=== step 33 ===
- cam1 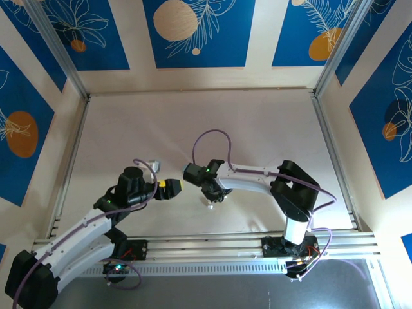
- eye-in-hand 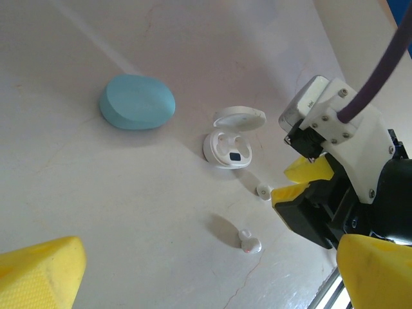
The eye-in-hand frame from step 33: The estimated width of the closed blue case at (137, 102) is 60mm.
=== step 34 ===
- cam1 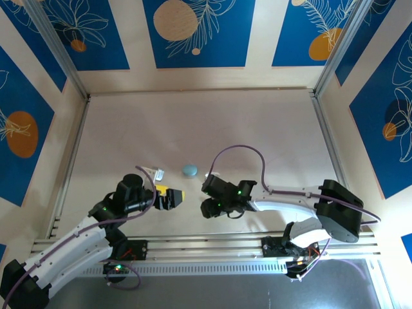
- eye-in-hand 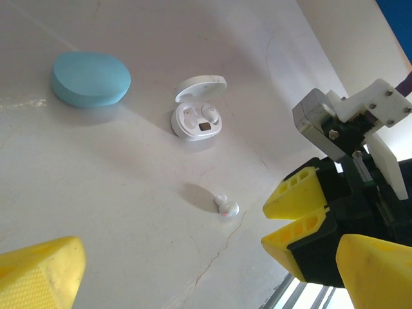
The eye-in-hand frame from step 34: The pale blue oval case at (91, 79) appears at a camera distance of 195mm.
